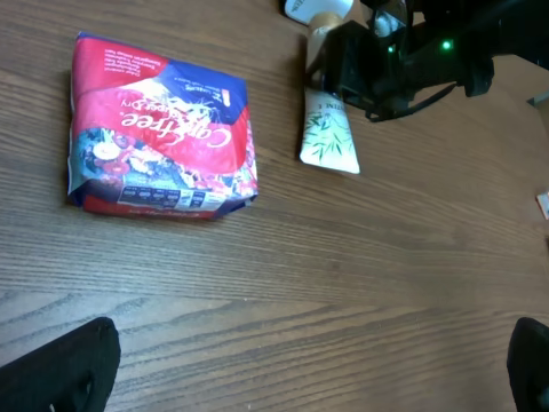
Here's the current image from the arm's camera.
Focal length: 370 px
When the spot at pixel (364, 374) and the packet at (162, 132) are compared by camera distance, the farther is the spot at pixel (364, 374).
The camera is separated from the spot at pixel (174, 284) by 0.30 m.
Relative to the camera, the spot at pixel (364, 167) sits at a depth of 0.46 m.
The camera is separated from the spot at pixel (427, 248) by 0.47 m.
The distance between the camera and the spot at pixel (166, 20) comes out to 0.38 m.
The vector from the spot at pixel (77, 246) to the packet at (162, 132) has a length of 0.10 m.
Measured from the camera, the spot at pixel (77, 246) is 0.27 m away.
